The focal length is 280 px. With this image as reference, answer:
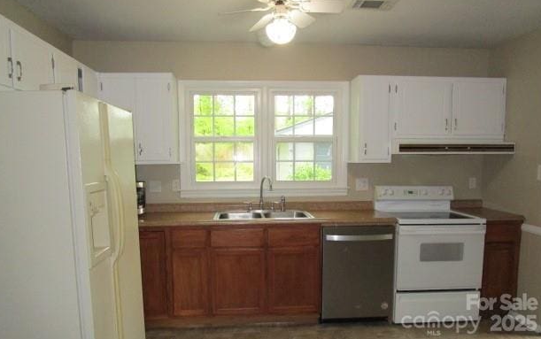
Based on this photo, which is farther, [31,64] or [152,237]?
[152,237]

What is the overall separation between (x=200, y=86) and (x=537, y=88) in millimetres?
3096

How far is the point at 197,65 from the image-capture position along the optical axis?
2814 mm

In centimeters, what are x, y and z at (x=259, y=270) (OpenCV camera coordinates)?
(-9, 88, 240)

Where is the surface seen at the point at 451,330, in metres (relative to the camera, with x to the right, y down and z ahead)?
(1.57, 1.40, 2.39)

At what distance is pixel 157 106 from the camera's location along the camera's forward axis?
255cm

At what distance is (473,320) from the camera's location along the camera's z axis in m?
2.46

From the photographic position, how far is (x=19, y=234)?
4.00 feet

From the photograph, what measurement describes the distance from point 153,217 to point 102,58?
5.44 ft

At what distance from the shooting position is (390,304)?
243cm

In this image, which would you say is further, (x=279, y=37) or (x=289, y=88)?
(x=289, y=88)

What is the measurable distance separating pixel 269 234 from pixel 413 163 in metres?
1.79

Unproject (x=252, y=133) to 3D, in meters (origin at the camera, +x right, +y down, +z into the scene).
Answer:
(-0.19, -0.38, 2.92)

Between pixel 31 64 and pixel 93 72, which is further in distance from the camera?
pixel 93 72

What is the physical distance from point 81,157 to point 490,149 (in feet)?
10.6

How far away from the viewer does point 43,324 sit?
1.25 m

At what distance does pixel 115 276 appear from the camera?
1.42 m

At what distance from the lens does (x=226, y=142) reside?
292cm

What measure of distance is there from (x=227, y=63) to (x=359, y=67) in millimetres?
1386

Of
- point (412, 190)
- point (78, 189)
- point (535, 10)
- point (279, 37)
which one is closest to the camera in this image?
point (78, 189)

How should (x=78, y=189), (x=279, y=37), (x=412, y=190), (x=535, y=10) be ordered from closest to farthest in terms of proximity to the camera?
(x=78, y=189) < (x=279, y=37) < (x=535, y=10) < (x=412, y=190)

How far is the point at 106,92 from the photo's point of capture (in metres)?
2.52

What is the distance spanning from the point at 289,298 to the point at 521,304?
2.10 m
